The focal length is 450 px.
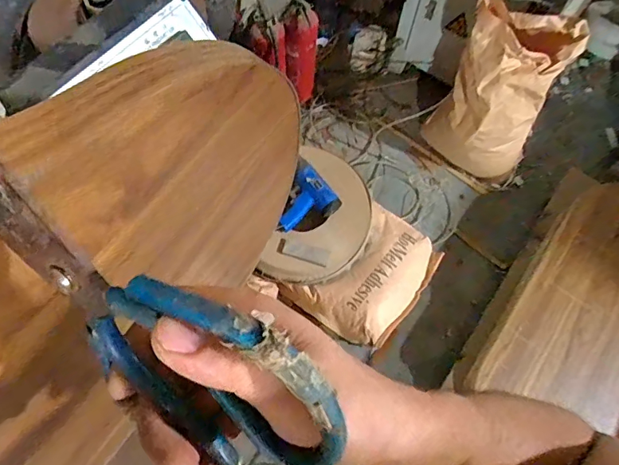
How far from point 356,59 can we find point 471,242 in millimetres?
966

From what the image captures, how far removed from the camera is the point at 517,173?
1814 mm

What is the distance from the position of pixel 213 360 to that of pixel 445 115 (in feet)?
5.690

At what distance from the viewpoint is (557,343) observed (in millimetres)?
1305

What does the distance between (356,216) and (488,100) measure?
566 millimetres

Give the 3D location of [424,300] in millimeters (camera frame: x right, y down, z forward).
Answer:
(404, 238, 1609)

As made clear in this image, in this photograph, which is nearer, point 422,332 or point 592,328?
point 592,328

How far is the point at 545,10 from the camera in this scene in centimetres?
134.0

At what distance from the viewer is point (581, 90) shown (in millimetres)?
2141

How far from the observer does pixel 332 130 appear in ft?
6.257

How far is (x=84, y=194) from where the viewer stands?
9.30 inches

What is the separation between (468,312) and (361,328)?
1.426 ft

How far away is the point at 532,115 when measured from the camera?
4.979ft

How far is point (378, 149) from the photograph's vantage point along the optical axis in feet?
6.231

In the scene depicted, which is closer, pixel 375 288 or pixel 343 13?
pixel 375 288

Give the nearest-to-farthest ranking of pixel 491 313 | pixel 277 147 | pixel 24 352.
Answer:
1. pixel 24 352
2. pixel 277 147
3. pixel 491 313

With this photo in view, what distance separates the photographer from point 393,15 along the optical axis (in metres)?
2.059

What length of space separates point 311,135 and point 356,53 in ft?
1.566

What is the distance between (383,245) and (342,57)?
1.045 meters

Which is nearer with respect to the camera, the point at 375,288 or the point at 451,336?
the point at 375,288

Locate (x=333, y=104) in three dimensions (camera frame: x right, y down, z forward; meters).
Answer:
(0.101, -0.545, 1.922)

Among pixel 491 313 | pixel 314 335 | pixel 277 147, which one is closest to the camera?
pixel 314 335

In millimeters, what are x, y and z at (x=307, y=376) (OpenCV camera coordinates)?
(-1, 49, 157)
